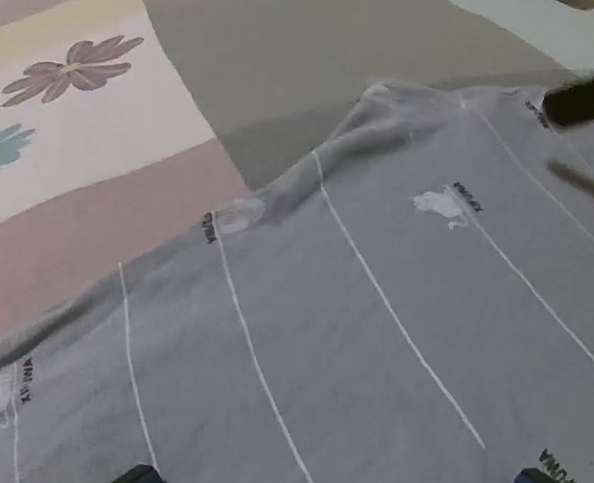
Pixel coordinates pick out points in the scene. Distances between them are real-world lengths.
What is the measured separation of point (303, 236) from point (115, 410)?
0.310ft

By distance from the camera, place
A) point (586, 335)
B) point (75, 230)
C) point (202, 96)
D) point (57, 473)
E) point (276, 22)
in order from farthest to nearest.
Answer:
point (276, 22)
point (202, 96)
point (75, 230)
point (586, 335)
point (57, 473)

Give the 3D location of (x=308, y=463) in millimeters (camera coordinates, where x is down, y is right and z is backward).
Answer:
(62, 3, -144)

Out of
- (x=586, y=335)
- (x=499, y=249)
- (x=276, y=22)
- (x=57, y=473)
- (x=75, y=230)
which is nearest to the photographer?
(x=57, y=473)

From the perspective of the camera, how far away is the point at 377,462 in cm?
14.3

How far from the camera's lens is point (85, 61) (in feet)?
1.223

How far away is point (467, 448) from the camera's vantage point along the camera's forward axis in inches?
5.69

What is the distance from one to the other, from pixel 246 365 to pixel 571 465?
0.348 feet

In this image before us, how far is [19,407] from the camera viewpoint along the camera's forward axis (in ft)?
0.521

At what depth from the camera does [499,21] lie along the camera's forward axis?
39.7cm

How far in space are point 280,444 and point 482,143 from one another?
17.7cm

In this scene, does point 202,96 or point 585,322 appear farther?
point 202,96

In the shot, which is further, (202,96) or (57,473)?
(202,96)

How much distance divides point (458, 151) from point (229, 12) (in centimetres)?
25.5

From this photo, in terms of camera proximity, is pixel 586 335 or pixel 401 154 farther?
pixel 401 154

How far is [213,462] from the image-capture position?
5.69 inches

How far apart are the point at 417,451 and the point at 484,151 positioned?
15.7cm

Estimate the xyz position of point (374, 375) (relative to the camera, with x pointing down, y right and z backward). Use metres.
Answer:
(0.041, 0.024, -0.164)

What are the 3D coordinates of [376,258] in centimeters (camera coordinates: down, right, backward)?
(0.6, 2.9, -20.0)

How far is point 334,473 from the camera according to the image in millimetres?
141

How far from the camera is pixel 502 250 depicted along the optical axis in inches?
7.98

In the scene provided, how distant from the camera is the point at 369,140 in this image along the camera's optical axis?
0.245 metres

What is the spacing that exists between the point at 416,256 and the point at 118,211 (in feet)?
0.435
